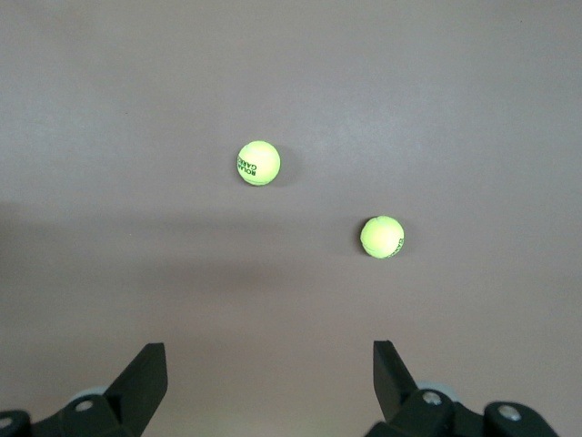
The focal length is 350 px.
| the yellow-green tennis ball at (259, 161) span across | 6cm |
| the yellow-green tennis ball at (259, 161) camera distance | 53cm |
